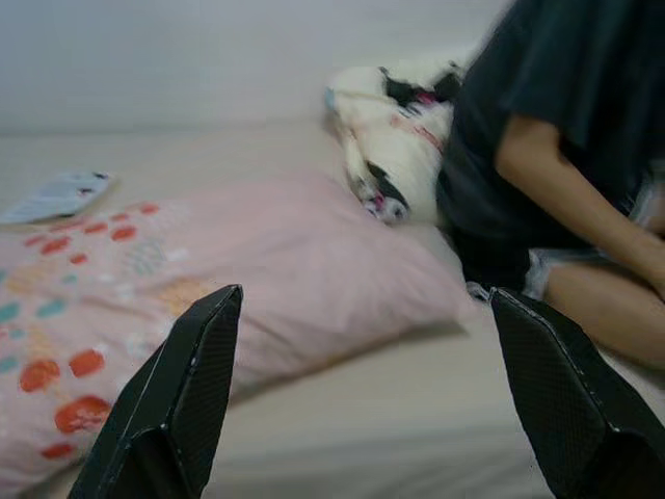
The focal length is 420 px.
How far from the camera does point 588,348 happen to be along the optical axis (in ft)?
0.261

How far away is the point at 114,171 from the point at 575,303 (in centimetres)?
92.2

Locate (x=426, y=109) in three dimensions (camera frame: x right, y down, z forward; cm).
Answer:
(21.2, -30.4, 94.1)

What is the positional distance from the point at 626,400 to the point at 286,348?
443mm

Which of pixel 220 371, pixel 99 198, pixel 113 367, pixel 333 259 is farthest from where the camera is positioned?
pixel 99 198

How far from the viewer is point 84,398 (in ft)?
1.375

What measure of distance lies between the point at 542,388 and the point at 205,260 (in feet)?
1.522

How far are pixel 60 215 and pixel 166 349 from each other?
883mm

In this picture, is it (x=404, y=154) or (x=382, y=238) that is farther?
(x=404, y=154)

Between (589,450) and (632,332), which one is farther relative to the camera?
(632,332)

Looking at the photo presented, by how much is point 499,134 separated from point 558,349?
1.970 ft

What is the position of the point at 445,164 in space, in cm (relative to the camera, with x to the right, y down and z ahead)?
(20.4, -14.6, 76.0)

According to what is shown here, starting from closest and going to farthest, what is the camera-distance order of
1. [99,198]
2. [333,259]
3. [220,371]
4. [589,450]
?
[589,450] → [220,371] → [333,259] → [99,198]

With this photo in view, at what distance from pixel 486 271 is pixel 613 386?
2.200 ft

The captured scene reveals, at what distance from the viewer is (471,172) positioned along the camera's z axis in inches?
27.35

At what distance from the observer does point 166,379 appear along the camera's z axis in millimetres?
74

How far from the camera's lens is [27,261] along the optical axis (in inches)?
20.15

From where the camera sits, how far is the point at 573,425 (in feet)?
0.244

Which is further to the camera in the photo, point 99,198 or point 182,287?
point 99,198

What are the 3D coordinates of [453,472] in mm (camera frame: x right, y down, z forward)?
(151, 280, 521)

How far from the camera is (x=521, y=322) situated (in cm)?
9.7

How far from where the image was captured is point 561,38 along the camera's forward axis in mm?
492

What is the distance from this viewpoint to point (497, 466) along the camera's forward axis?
523 millimetres
